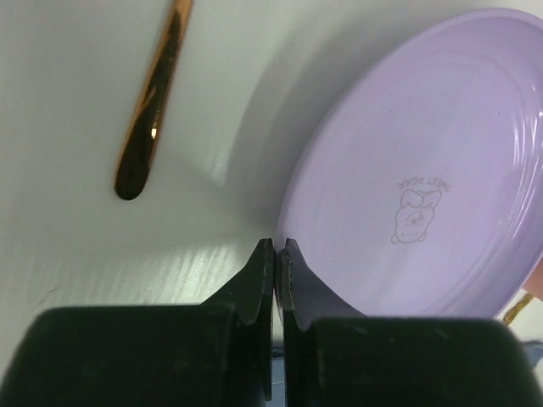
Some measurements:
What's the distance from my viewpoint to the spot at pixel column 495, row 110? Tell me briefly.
Around 177 millimetres.
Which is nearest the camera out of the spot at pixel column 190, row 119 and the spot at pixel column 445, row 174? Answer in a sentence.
The spot at pixel column 190, row 119 is the nearer one.
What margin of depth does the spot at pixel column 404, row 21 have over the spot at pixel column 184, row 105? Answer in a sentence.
The spot at pixel column 404, row 21 is farther by 32 millimetres.
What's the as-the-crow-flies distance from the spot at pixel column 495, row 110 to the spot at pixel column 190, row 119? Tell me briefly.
Somewhere around 161 millimetres.
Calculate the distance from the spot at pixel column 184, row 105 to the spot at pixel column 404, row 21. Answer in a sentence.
I get 111 millimetres.
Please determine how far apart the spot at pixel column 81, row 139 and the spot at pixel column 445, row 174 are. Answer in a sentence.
The distance is about 174 millimetres.
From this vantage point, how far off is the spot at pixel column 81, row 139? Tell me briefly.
Depth: 110 millimetres.
